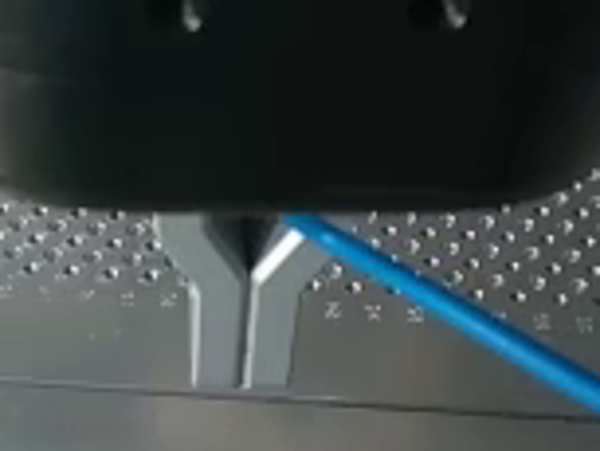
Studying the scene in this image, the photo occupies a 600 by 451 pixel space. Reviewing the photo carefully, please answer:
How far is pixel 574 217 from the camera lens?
64.2 centimetres

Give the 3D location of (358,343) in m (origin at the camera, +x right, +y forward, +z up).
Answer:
(0.028, 0.567, -0.056)

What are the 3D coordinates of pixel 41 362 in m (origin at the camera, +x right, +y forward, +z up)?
(-0.119, 0.538, -0.063)

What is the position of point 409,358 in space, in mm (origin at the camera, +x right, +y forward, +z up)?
(51, 564, -63)

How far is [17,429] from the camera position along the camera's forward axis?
510 millimetres

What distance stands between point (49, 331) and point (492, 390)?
0.21 meters

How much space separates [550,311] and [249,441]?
169 millimetres

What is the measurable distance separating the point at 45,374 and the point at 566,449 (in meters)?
0.23

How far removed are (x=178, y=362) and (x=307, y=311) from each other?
71 mm

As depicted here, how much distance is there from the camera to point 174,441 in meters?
0.52

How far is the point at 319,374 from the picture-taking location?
552 mm

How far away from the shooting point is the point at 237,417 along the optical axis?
1.736 feet

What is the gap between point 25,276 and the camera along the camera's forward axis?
0.57 meters

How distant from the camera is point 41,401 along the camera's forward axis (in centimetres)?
52.3

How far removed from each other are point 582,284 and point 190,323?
196mm

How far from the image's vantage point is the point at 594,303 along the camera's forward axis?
60.1 centimetres

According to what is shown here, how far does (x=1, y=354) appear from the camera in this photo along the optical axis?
0.54m
